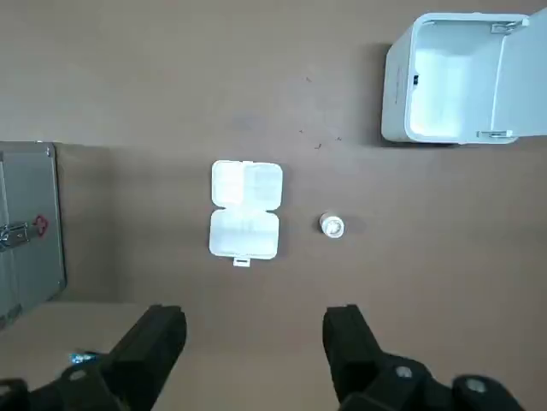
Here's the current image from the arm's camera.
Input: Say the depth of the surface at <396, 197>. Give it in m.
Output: 0.541 meters or so.
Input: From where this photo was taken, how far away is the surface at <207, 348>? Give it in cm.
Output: About 59.1 centimeters from the camera.
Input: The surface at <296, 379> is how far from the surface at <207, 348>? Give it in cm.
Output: Straight line: 17.2 centimeters.
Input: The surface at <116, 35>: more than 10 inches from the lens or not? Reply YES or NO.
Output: YES
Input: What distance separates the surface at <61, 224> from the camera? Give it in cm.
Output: It's about 54.8 centimeters away.
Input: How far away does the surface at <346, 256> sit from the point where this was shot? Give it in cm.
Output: The camera is 55.9 centimeters from the surface at <346, 256>.
